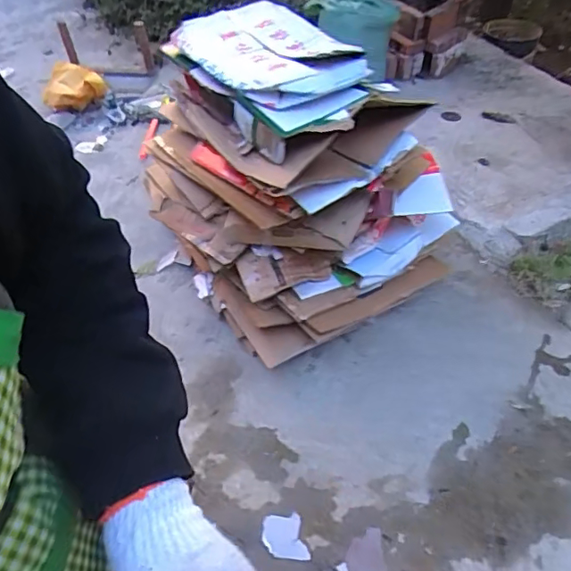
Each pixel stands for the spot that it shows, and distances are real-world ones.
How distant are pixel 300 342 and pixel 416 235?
447 millimetres

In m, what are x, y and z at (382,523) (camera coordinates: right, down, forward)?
(0.220, 0.539, 1.196)

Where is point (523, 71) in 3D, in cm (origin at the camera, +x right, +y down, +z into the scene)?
(110.5, -99.3, 240.4)

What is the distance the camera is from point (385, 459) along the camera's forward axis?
130.5 centimetres

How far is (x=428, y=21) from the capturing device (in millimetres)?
2302

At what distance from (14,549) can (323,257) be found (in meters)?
1.191

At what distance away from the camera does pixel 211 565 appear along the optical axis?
292 millimetres

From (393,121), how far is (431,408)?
0.754 meters

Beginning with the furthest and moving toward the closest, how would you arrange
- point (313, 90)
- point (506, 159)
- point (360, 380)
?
point (506, 159) → point (360, 380) → point (313, 90)

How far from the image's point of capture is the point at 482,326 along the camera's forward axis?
1543 millimetres

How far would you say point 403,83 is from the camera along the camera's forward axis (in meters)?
2.482

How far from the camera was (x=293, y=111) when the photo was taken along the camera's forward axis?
113.1 centimetres

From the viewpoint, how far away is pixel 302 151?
113.8cm

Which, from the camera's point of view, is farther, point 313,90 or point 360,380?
point 360,380

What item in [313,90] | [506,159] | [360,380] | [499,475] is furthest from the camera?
[506,159]

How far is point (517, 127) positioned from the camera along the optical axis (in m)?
2.101

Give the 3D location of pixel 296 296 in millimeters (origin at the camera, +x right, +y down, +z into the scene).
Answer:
(30, 29, 1398)

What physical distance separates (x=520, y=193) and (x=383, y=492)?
119.7 cm

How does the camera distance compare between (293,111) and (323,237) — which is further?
(323,237)

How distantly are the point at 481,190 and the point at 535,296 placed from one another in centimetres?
48.3

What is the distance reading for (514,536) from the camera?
45.49 inches

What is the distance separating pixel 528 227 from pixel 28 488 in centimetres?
171.9
